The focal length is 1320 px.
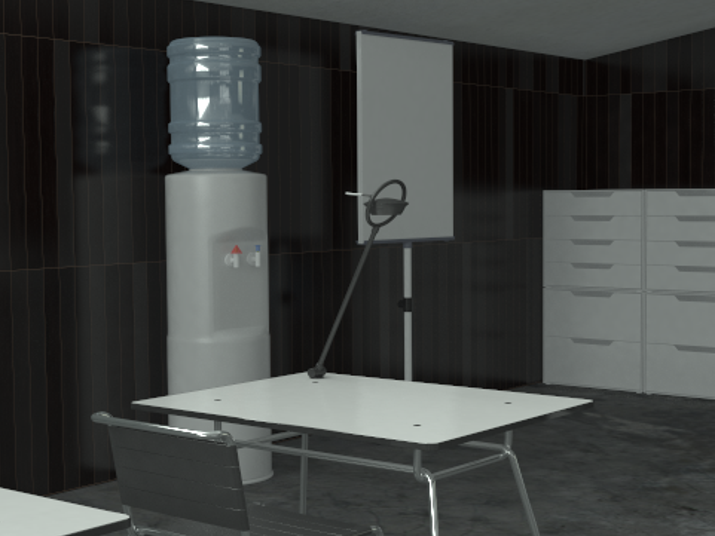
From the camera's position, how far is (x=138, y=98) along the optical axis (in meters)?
5.35

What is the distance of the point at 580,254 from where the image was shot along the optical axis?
7.77 meters

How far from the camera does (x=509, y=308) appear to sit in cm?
771

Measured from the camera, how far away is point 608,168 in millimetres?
8284

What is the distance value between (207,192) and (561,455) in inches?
78.2

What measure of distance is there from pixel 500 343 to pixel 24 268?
136 inches

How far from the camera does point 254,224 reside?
521cm

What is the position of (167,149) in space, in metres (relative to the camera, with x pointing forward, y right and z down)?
(5.48, -0.80, -0.50)

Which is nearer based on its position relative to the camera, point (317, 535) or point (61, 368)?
point (317, 535)

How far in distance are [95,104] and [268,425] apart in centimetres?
259

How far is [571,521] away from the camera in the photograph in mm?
4657

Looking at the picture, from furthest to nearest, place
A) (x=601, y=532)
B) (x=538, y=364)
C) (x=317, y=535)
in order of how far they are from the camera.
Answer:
(x=538, y=364) > (x=601, y=532) > (x=317, y=535)

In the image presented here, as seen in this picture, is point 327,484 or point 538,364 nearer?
point 327,484

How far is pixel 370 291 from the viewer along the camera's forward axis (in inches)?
261

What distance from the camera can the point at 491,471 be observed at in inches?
216

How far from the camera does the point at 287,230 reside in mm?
6110

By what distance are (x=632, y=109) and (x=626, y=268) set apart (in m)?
1.14

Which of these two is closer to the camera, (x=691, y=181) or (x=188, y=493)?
(x=188, y=493)

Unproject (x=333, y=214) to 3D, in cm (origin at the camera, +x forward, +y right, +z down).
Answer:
(638, -12, -26)

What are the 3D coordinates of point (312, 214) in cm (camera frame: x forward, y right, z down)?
(625, -21, -25)

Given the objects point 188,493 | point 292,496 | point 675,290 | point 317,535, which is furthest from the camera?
point 675,290

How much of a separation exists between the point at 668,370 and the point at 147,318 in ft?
11.0

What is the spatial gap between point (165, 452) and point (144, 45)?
9.80 feet
